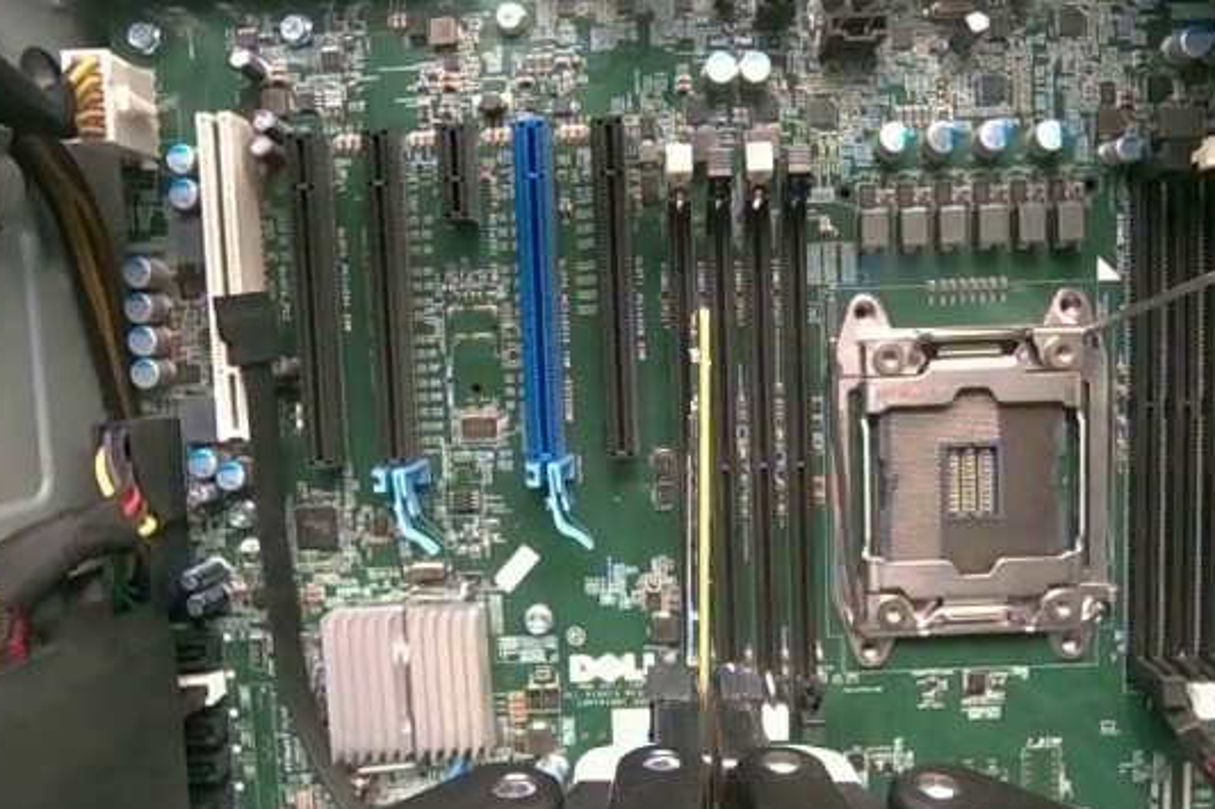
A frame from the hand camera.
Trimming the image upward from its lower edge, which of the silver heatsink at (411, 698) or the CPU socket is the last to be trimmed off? The CPU socket.
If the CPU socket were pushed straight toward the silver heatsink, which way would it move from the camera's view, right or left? Left.
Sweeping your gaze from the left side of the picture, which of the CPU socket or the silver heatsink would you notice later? The CPU socket.
